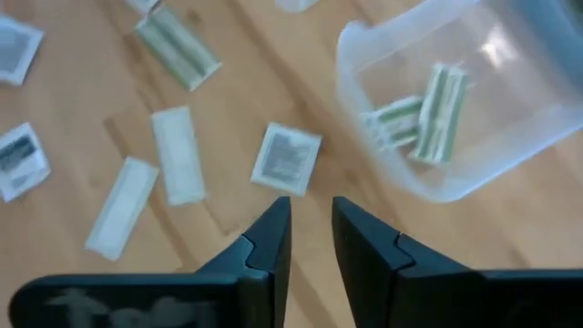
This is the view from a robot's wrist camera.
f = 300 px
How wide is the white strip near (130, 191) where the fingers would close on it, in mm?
33 mm
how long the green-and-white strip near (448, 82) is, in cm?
9 cm
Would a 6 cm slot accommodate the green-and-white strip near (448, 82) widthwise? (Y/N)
Y
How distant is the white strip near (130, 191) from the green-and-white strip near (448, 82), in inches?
12 in
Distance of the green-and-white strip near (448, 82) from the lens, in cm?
27 cm
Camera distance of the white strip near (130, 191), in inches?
11 in
